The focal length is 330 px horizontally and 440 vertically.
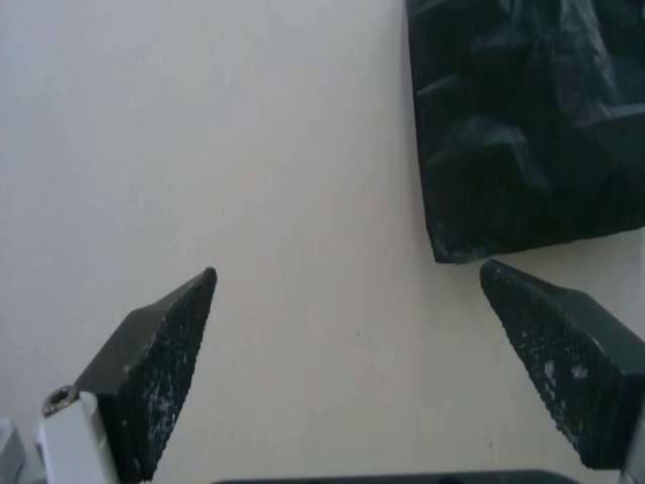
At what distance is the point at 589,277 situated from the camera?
17.59 inches

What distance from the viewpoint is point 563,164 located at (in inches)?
14.67

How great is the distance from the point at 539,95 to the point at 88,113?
55.0cm

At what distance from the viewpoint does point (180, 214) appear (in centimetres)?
44.2

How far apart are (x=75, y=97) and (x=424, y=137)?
44.5 centimetres

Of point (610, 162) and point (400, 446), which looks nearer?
point (610, 162)

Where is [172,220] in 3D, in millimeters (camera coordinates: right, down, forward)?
(-202, -24, 444)

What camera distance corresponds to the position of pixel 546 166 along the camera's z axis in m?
0.375

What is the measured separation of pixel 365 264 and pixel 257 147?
0.601 ft

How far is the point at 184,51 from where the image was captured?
1.318 ft

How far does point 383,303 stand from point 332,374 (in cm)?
11.1

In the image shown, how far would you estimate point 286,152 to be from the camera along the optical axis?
0.417 meters

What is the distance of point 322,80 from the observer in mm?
397

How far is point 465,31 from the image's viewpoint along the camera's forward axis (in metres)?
0.359

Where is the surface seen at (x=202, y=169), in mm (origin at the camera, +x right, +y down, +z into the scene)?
(-155, -73, 428)

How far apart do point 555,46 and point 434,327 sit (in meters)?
0.292

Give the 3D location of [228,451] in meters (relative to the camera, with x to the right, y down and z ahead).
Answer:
(-0.149, 0.250, 0.525)

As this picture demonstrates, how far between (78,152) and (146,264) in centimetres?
14.0

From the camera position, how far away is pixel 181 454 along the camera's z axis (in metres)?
0.534
